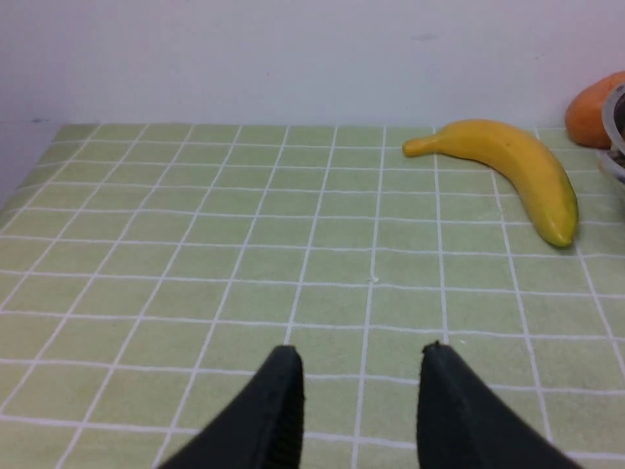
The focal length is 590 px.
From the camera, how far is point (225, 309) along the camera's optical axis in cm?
37.4

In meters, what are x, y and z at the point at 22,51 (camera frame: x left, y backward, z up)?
(0.271, -0.574, 0.172)

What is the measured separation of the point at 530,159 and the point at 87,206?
0.353 metres

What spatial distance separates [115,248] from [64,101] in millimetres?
243

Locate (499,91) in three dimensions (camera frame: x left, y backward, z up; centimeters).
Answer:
(-17.8, -55.2, 13.6)

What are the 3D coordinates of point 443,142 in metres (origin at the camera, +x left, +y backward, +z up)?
(-0.117, -0.518, 0.082)

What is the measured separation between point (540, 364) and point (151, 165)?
0.369 m

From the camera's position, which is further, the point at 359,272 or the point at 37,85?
the point at 37,85

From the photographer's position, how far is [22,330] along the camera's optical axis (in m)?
0.368

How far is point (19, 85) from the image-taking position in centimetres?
59.7

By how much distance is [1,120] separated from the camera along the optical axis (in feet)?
2.049

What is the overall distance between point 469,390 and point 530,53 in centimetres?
50.3

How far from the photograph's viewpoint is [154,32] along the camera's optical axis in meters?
0.550

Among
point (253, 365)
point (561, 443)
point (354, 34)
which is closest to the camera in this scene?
point (561, 443)

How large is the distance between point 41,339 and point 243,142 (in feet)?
0.885

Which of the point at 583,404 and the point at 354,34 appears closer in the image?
the point at 583,404

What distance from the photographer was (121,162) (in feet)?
1.784

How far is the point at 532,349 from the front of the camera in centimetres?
33.2

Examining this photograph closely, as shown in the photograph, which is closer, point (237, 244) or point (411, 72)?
point (237, 244)

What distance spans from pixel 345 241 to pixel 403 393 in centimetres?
14.2

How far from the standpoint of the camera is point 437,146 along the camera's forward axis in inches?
20.54

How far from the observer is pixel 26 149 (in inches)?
25.33

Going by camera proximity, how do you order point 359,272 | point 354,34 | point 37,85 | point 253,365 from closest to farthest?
point 253,365 → point 359,272 → point 354,34 → point 37,85
